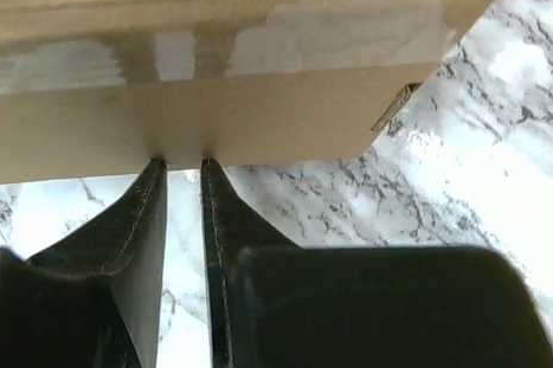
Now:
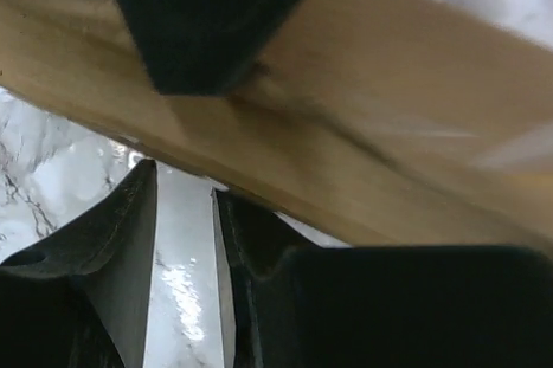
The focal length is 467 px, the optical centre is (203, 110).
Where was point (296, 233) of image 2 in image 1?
on the gripper
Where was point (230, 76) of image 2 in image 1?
moved
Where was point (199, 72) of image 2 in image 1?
moved
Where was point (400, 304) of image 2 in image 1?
on the gripper
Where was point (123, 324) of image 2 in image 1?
on the gripper
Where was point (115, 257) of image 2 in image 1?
on the gripper
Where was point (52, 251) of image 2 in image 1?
on the gripper
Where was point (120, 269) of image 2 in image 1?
on the gripper
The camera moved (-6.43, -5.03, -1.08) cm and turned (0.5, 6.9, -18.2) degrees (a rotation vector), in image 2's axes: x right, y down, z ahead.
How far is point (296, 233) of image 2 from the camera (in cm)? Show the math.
In image 1: it moves with the camera, so can't triangulate
Estimated depth ≈ 8.9 cm
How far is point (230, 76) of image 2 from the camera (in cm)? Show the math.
In image 1: it moved, so can't triangulate
Estimated depth ≈ 6.2 cm
